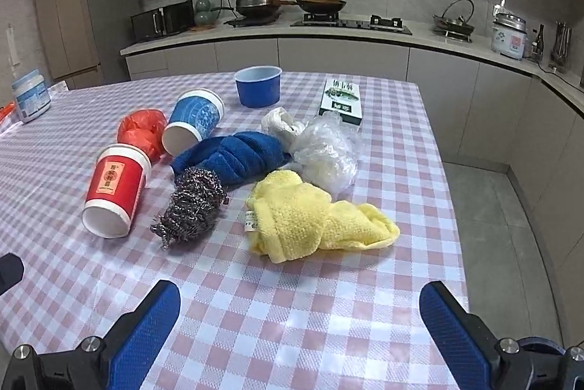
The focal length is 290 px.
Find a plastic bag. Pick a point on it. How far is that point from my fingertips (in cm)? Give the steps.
Where the fingertips would meet: pixel (301, 279), depth: about 12.9 cm
Plastic bag: pixel (328, 148), depth: about 25.9 cm
Forward = object depth - fingertip depth = 25.9 - 12.9 = 13.0 cm
Right of the fingertips: about 2.6 cm
Down from the fingertips: about -8.3 cm
Total distance = sqrt(forward^2 + right^2 + down^2) = sqrt(13.0^2 + 2.6^2 + (-8.3)^2) = 15.6 cm
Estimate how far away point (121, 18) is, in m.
1.637
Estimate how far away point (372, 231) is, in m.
0.204
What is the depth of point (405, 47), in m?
1.327
